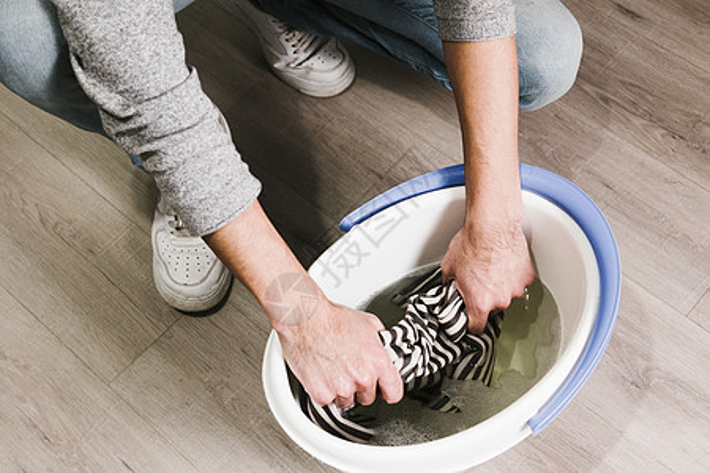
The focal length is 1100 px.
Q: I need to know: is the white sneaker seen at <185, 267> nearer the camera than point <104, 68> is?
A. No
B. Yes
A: A.
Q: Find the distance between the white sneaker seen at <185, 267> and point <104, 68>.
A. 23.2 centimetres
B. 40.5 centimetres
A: B.
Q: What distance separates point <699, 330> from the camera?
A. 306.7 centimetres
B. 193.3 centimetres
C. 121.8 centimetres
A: C.
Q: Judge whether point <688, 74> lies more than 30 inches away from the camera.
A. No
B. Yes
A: B.
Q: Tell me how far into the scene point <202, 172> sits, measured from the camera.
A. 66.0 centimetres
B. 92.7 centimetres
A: B.
